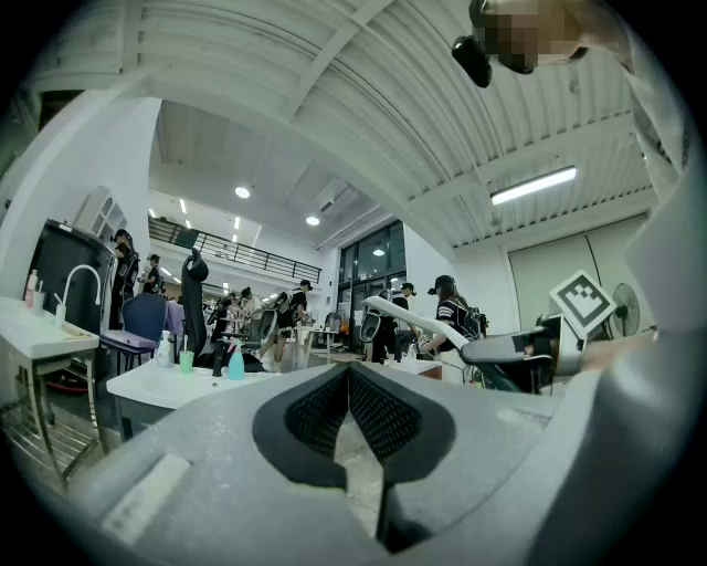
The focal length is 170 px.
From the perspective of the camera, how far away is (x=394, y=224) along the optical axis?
5.259 metres

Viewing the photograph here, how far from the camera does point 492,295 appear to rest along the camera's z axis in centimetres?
270.2

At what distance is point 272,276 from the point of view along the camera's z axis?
19.059 ft

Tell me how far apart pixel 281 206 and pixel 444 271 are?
5.805 meters

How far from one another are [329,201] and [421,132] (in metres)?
4.034

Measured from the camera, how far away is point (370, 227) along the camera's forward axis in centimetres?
554.9

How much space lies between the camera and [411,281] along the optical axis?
4.080 meters

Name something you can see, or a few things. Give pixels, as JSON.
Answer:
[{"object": "squeegee", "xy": [410, 321]}]

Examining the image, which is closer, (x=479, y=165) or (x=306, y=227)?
(x=479, y=165)

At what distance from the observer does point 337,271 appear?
686.7 centimetres

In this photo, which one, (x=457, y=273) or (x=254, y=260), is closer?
(x=457, y=273)

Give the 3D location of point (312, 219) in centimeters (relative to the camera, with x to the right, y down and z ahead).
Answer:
(-148.9, -237.9, 609.5)

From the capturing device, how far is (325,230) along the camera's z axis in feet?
22.797

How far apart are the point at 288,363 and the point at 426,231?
11.446 ft

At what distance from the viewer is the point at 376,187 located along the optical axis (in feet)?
5.778

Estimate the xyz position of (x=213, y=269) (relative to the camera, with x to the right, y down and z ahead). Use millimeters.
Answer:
(-4538, -405, 4617)

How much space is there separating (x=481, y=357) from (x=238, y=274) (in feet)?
20.832

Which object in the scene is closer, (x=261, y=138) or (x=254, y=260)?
(x=261, y=138)
